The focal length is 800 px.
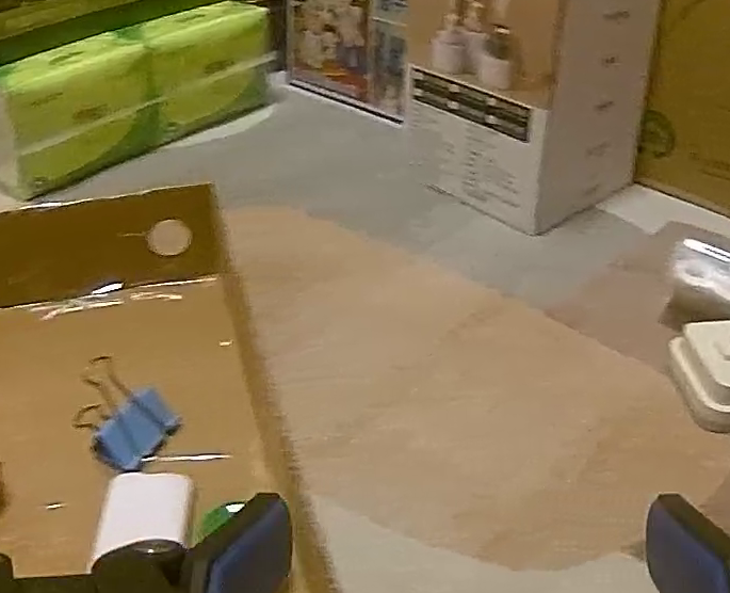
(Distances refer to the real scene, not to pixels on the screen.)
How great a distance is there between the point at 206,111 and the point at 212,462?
0.397 metres

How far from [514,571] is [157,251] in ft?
0.922

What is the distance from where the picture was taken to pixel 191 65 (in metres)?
0.639

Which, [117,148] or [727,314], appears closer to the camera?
[727,314]

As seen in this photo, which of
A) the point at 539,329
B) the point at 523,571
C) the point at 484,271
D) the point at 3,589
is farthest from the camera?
the point at 484,271

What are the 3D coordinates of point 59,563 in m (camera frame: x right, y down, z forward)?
(-0.133, 0.111, 0.308)

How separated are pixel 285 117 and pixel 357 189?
0.151 metres

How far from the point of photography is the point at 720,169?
0.550m

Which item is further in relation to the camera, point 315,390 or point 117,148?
point 117,148

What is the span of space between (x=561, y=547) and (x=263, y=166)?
399 mm

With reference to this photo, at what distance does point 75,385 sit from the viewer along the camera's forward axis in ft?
1.317

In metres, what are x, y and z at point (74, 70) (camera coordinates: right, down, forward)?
(-0.225, -0.170, 0.561)

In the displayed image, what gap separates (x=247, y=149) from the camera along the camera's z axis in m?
0.647

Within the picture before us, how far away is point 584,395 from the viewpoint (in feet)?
1.310

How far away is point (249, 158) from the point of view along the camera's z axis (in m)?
0.632

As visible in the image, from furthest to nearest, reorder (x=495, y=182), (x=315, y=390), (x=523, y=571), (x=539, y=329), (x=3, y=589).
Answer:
(x=495, y=182)
(x=539, y=329)
(x=315, y=390)
(x=523, y=571)
(x=3, y=589)

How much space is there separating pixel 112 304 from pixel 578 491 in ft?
0.937

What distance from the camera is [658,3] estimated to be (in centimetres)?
51.8

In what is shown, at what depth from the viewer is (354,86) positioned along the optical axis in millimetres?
710

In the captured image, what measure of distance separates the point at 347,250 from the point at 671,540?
0.409 m

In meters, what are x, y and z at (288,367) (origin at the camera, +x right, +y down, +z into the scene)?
(-0.041, 0.037, 0.419)

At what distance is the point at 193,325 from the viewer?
444mm

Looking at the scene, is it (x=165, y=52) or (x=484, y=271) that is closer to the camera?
(x=484, y=271)
